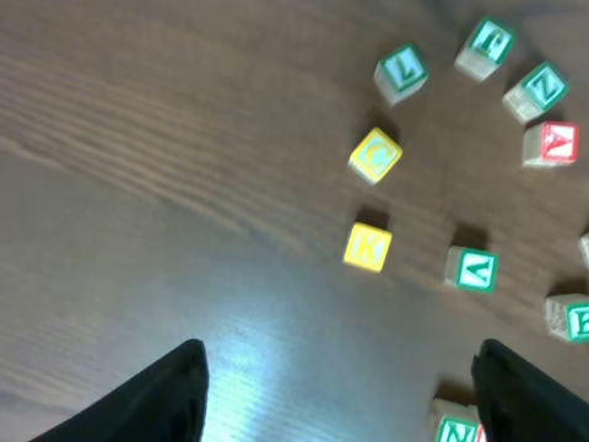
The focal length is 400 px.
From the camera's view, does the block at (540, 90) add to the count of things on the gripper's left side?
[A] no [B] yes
[A] no
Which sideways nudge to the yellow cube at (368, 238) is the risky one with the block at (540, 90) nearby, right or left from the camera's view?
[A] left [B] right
[B] right
